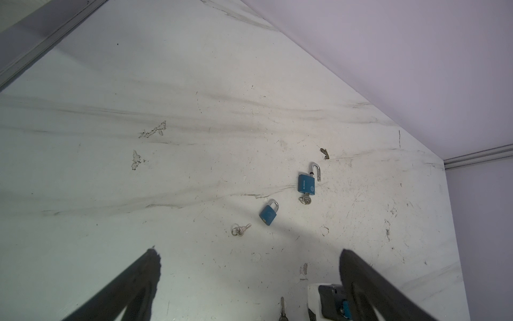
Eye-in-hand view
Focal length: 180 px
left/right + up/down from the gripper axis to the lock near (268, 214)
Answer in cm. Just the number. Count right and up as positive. (3.2, -14.5)
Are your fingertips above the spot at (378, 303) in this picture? yes
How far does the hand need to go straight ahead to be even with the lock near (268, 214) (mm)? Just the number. 188
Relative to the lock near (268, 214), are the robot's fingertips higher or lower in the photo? lower
